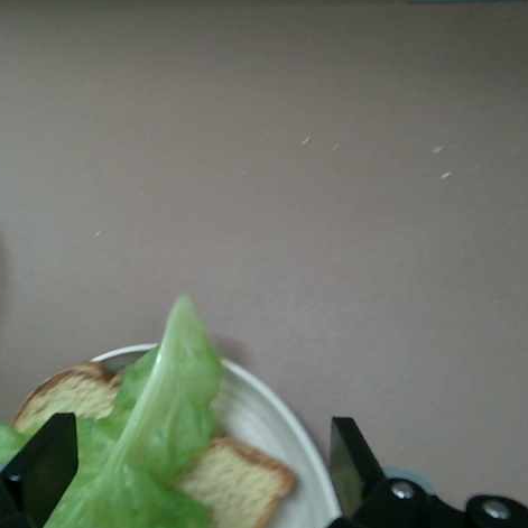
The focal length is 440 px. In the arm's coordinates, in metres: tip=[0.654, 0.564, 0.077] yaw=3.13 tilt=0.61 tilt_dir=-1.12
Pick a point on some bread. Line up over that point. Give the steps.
Bread: at (233, 485)
Spot straight below the gripper: (252, 435)
Gap right in the picture ≈ -0.007 m
Gap up in the picture ≈ -0.023 m
Picture right, in the arm's axes = (cos(yaw), sin(yaw)) = (cos(3.13), sin(3.13)) = (-1.000, 0.012)
Picture up, in the arm's axes = (-sin(yaw), cos(yaw)) = (-0.012, -1.000)
Move = gap right * picture right + gap up * picture up = -0.007 * (-1.000, 0.012) + (-0.023) * (-0.012, -1.000) = (0.007, 0.023) m
Goal = tip + move = (0.654, 0.564) + (0.007, 0.023) = (0.661, 0.587) m
Length of the move = sqrt(0.007^2 + 0.023^2) = 0.024 m
Lined up already (within 0.02 m)? 0.024 >= 0.02, so no
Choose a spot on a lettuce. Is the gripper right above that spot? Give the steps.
Lettuce: at (149, 435)
Spot straight below the gripper: (252, 435)
Gap right in the picture ≈ -0.036 m
Gap up in the picture ≈ -0.001 m
Picture right, in the arm's axes = (cos(yaw), sin(yaw)) = (cos(3.13), sin(3.13)) = (-1.000, 0.012)
Picture up, in the arm's axes = (-sin(yaw), cos(yaw)) = (-0.012, -1.000)
Move = gap right * picture right + gap up * picture up = -0.036 * (-1.000, 0.012) + (-0.001) * (-0.012, -1.000) = (0.036, 0.001) m
Goal = tip + move = (0.654, 0.564) + (0.036, 0.001) = (0.690, 0.565) m
Length of the move = sqrt(0.036^2 + 0.001^2) = 0.036 m
Lined up (within 0.02 m)? 0.036 >= 0.02, so no
